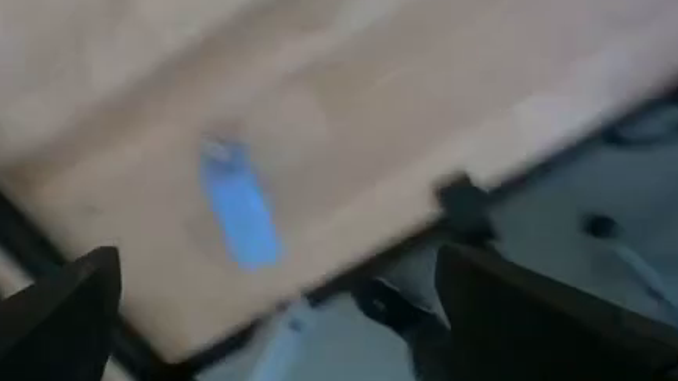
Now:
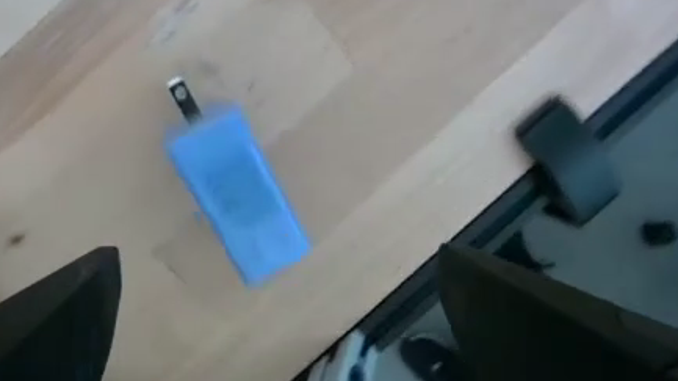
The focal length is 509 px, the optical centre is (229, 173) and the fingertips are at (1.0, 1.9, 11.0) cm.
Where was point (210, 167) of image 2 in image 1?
[223, 197]
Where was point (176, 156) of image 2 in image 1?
[204, 182]
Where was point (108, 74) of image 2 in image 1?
[171, 121]
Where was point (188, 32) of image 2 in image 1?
[227, 101]
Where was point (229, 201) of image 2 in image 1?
[234, 219]
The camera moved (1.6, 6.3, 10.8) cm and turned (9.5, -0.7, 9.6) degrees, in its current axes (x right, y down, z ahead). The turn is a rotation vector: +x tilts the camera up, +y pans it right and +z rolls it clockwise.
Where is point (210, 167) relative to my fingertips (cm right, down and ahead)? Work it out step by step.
Same point in image 1: (223, 197)
Lens distortion: small
Corrected for the turn = (223, 197) rotated by (-9.5, 0.7, -9.6) degrees = (240, 283)
Disparity in y = 283 - 167 = 116 px
Pixels from centre = 283 - 173 = 110 px
Depth = (focal length * move down - pixels from centre * move ahead) / disparity = (509 * 6.3 - 110 * 10.8) / 116 = (3206.7 - 1188) / 116 = 2018.7 / 116 = 17.4 cm
Right of the camera = (x - centre x) * depth / focal length = (210 - 229) * 17.4 / 509 = -0.6 cm
Down from the camera = (y - centre y) * depth / focal length = (167 - 173) * 17.4 / 509 = -0.2 cm
From the fingertips = (right, down, depth) - fingertips = (-0.6, -0.2, 17.4) - (1.0, 1.9, 11.0) = (-1.6, -2.1, 6.4) cm
Between the fingers? no
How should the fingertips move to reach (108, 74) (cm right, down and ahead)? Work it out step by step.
Same point in image 1: (171, 121)
Lens distortion: small
Corrected for the turn = (171, 121) rotated by (-9.5, 0.7, -9.6) degrees = (177, 215)
Disparity in y = 215 - 74 = 141 px
Pixels from centre = 215 - 173 = 42 px
Depth = (focal length * move down - pixels from centre * move ahead) / disparity = (509 * 6.3 - 42 * 10.8) / 141 = (3206.7 - 453.6) / 141 = 2753.1 / 141 = 19.5 cm
Right of the camera = (x - centre x) * depth / focal length = (108 - 229) * 19.5 / 509 = -4.6 cm
Down from the camera = (y - centre y) * depth / focal length = (74 - 173) * 19.5 / 509 = -3.8 cm
From the fingertips = (right, down, depth) - fingertips = (-4.6, -3.8, 19.5) - (1.0, 1.9, 11.0) = (-5.6, -5.7, 8.5) cm
Between the fingers? no
